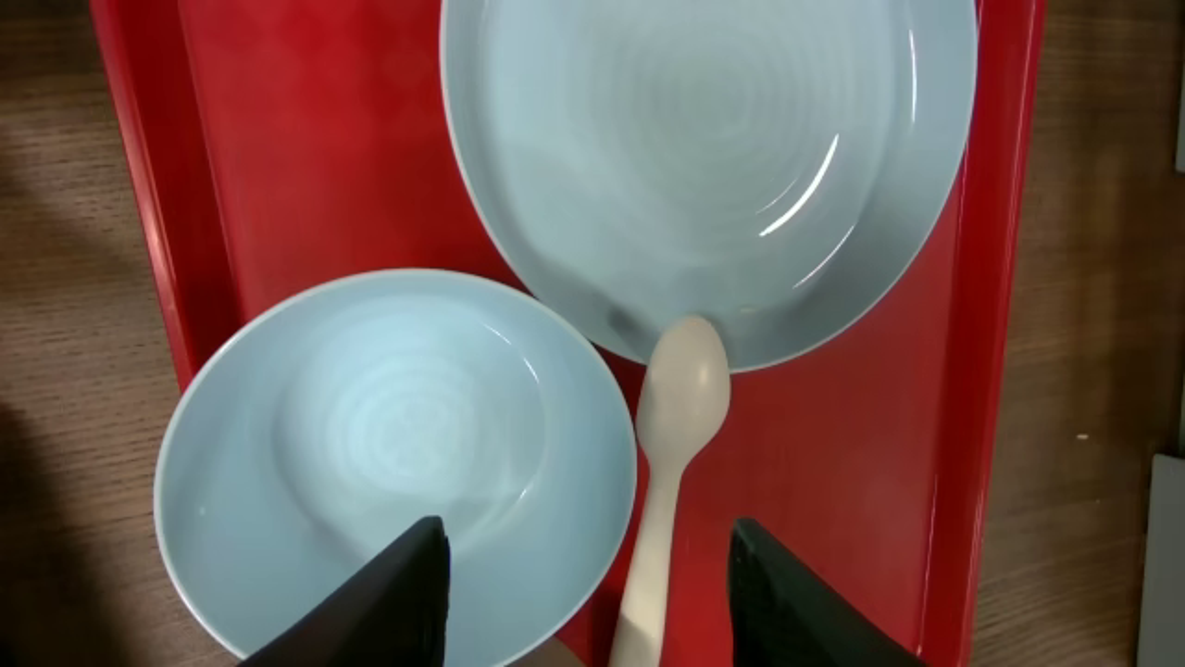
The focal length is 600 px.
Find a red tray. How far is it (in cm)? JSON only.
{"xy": [278, 91], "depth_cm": 16.8}
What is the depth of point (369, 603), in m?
0.07
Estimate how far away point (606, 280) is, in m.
0.21
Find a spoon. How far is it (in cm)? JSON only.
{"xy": [686, 386], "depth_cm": 19.2}
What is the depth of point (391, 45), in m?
0.17
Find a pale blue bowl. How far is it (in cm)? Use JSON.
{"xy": [410, 399], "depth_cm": 19.6}
